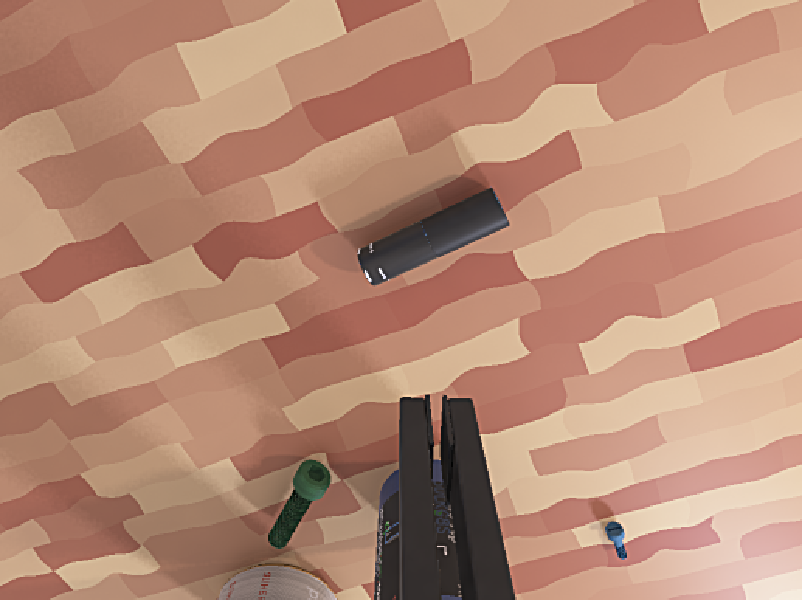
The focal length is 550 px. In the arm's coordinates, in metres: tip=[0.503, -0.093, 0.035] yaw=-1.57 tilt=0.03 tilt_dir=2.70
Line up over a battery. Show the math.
Battery: at (433, 237)
Going straight down, the gripper lands at: (419, 229)
Offset right in the picture ≈ 0.006 m
Offset up in the picture ≈ -0.003 m
Picture right, in the arm's axes = (cos(yaw), sin(yaw)) = (cos(-1.57), sin(-1.57)) = (0.001, -1.000)
Picture up, in the arm's axes = (-sin(yaw), cos(yaw)) = (1.000, 0.001)
Move = offset right × picture right + offset up × picture up = 0.006 × (0.001, -1.000) + (-0.003) × (1.000, 0.001) = (-0.003, -0.006) m
Goal = tip + move = (0.503, -0.093) + (-0.003, -0.006) = (0.500, -0.099) m
Distance to move = √((-0.003)² + (-0.006)²) = 0.007 m
Lined up already (within 0.02 m)? 0.007 < 0.02, so yes
